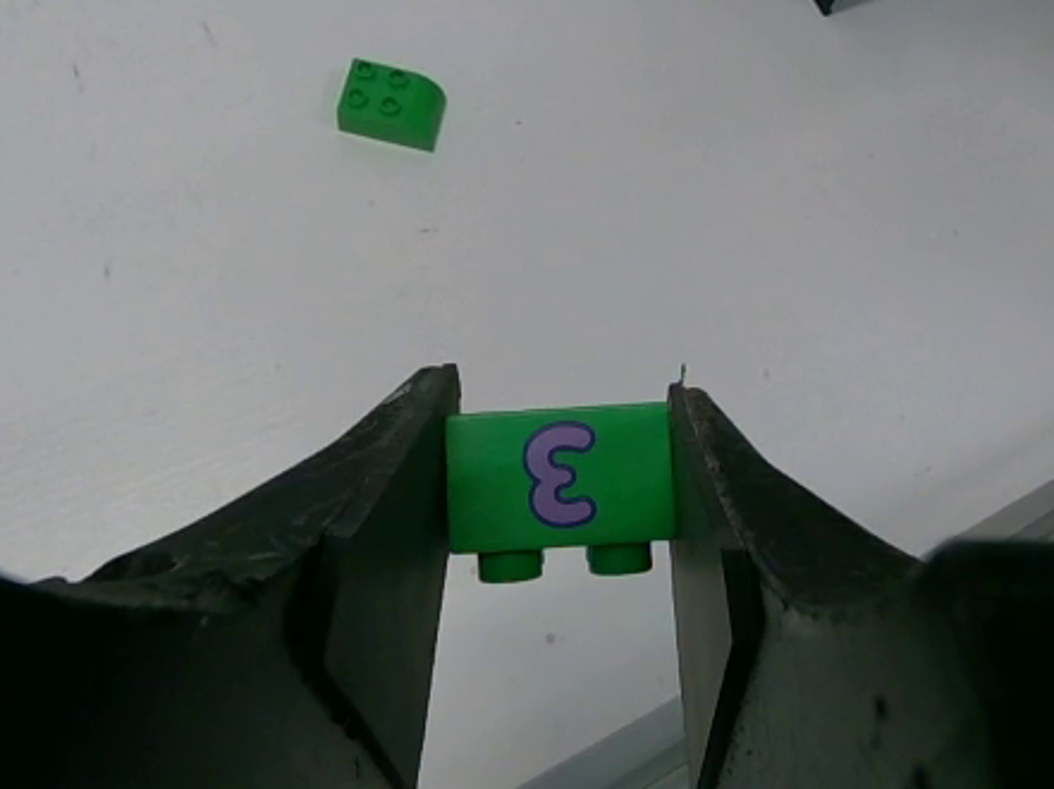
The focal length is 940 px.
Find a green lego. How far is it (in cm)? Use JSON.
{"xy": [390, 106], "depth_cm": 45.1}
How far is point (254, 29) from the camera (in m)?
0.472
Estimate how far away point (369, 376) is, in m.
0.420
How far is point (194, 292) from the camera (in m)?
0.418
